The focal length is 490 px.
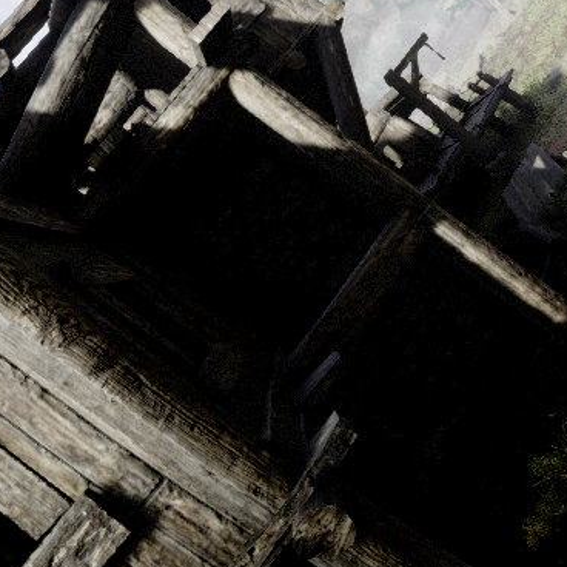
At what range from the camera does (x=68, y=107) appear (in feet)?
17.3

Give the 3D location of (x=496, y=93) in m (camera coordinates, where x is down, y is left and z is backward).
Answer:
(-6.50, -7.28, -15.57)

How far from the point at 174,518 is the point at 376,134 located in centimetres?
1711

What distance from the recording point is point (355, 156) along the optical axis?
5.33m

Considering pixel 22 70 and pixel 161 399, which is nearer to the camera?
pixel 161 399

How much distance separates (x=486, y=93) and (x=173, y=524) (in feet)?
58.0

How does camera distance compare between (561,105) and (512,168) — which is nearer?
(512,168)

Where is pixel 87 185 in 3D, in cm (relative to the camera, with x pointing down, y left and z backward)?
(-190, 365, -996)

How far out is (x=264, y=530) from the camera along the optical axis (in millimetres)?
2781

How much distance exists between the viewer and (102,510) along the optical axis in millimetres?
2846

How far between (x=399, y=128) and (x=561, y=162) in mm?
8715

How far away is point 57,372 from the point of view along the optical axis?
9.45ft

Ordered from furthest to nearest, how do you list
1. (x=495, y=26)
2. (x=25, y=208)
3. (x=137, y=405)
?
(x=495, y=26) > (x=25, y=208) > (x=137, y=405)

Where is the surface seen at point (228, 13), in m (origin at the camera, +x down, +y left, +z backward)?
(-2.65, 0.51, -4.79)

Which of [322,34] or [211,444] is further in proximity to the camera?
[322,34]

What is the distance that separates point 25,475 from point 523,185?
408 inches

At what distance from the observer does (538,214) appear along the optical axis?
947 centimetres

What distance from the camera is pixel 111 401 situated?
2849 millimetres

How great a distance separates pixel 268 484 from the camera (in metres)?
2.86

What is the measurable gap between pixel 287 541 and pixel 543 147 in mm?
13852

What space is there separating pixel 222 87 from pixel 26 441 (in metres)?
3.93

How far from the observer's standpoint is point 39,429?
2944mm

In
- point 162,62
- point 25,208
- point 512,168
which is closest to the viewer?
point 25,208
